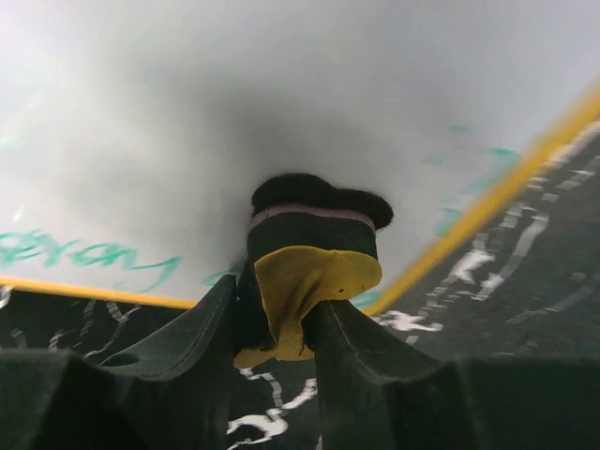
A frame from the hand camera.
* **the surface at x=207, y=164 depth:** 5.6 inches
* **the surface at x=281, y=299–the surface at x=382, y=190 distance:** 2.5 inches
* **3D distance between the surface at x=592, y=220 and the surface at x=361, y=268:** 4.0 inches
